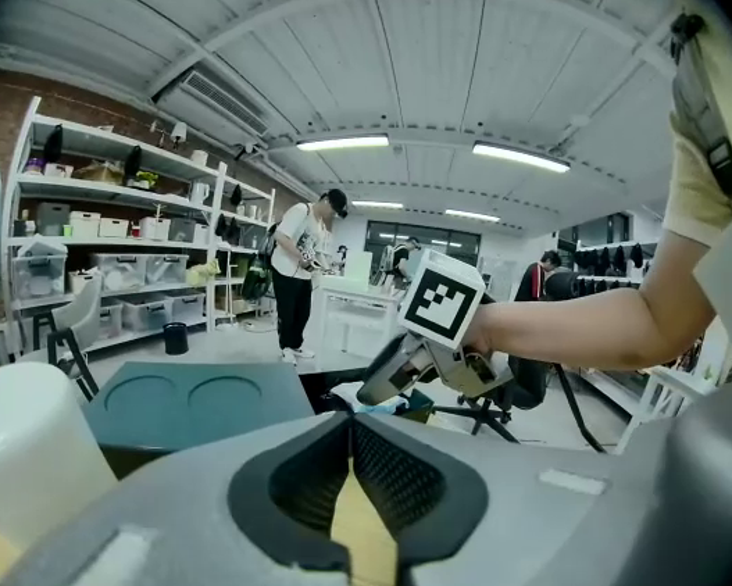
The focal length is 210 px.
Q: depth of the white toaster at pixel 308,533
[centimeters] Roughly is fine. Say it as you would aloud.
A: can't see any white toaster
